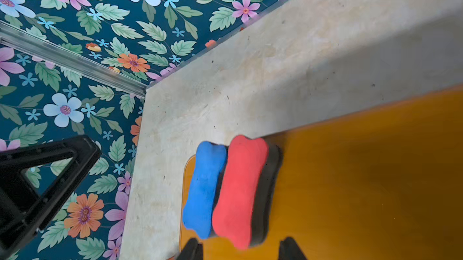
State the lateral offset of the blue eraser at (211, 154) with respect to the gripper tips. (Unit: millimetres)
Left 19 mm.

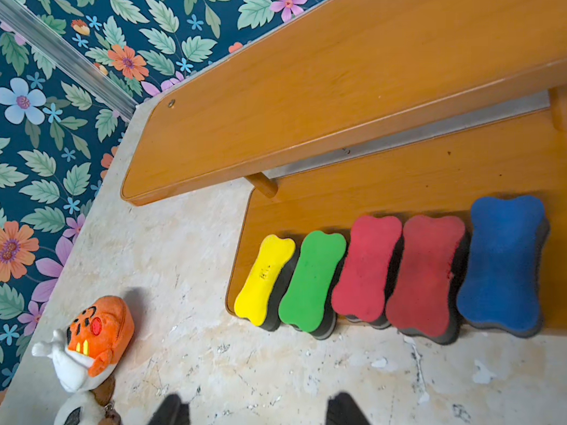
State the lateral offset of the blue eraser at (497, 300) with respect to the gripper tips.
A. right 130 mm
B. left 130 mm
A

